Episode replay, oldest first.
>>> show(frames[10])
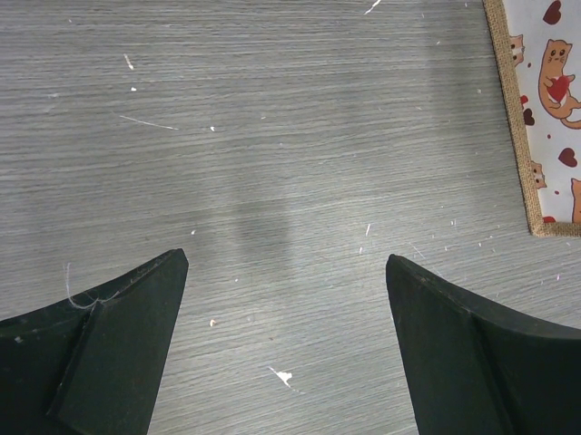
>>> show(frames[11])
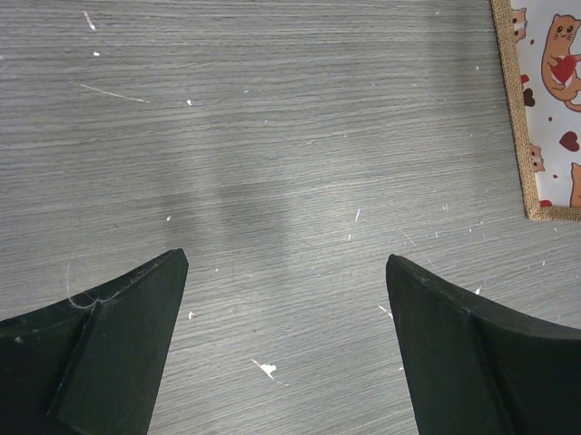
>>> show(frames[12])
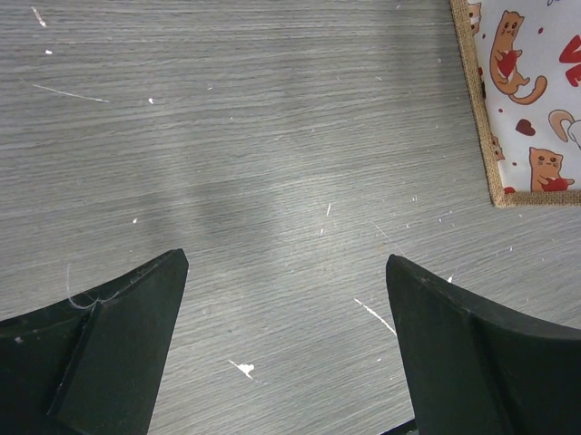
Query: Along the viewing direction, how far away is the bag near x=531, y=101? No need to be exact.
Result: Somewhere near 25 cm.
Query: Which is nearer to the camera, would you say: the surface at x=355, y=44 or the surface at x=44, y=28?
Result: The surface at x=44, y=28, I think.
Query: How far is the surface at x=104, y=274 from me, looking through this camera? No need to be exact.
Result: 21 cm.
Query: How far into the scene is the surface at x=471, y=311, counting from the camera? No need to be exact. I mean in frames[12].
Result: About 9 cm.
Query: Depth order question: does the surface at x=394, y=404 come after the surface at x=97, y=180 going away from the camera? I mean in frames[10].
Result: yes
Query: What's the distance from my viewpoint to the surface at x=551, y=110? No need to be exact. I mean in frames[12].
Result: About 24 cm.
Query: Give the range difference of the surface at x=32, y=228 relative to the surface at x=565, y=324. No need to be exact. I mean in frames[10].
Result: Close to -10 cm.
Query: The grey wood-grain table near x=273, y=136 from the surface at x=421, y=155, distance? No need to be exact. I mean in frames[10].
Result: ~12 cm
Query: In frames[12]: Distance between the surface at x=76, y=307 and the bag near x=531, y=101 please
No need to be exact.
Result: roughly 30 cm
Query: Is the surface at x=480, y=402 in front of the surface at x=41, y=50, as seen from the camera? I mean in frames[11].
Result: yes
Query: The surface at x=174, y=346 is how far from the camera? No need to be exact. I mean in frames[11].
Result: It's 23 cm away.
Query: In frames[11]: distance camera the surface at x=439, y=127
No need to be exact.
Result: Roughly 26 cm.
